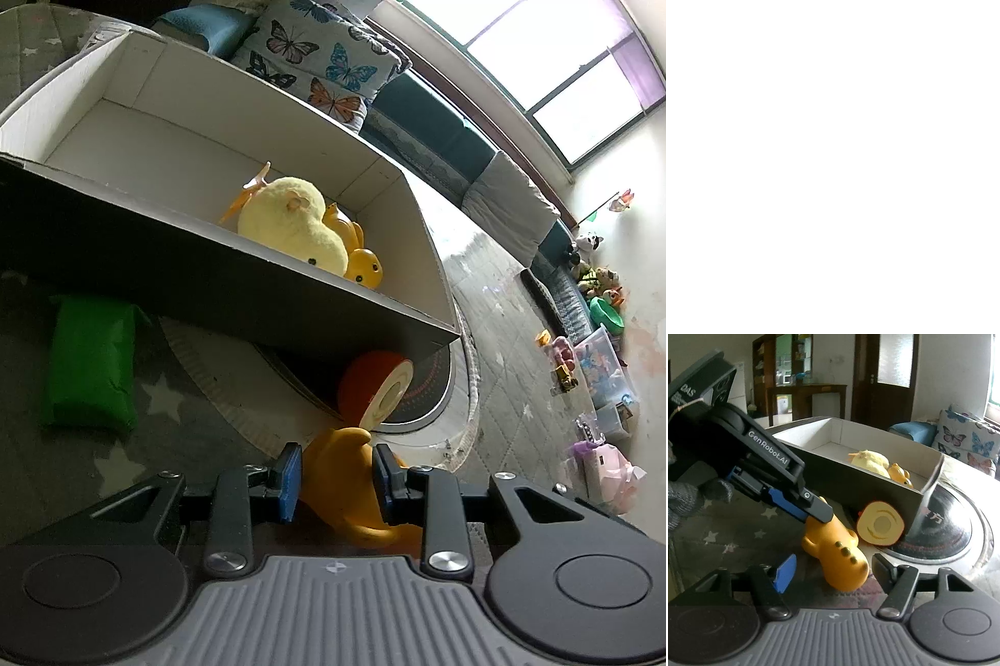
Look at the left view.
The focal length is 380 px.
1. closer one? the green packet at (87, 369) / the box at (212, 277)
The green packet
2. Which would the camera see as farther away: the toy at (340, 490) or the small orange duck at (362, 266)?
The small orange duck
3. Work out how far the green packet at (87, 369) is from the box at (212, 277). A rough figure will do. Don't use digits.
Seven centimetres
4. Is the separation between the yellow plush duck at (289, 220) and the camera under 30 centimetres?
Yes
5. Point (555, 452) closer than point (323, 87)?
Yes
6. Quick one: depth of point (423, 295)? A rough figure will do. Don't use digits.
Twenty-six centimetres
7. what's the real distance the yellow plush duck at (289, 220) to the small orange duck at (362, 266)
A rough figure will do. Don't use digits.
Seven centimetres
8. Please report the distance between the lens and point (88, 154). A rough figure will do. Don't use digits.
Twenty centimetres
